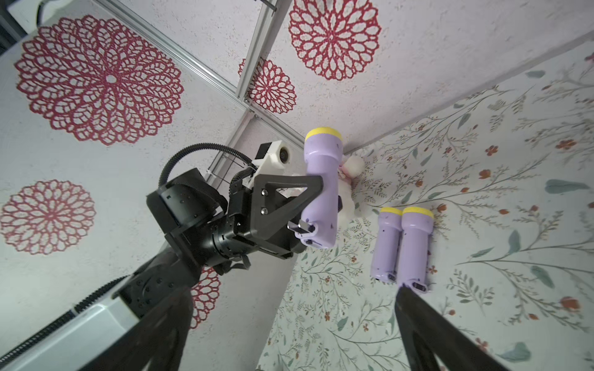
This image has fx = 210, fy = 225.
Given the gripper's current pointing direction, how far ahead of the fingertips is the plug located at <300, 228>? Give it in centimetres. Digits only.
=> 9.3
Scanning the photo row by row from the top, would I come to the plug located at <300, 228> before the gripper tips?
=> yes
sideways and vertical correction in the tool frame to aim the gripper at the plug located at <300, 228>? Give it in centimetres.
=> right: 0.4 / down: 3.4
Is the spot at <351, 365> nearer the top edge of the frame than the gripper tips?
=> no
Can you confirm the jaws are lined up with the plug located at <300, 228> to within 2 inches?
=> yes
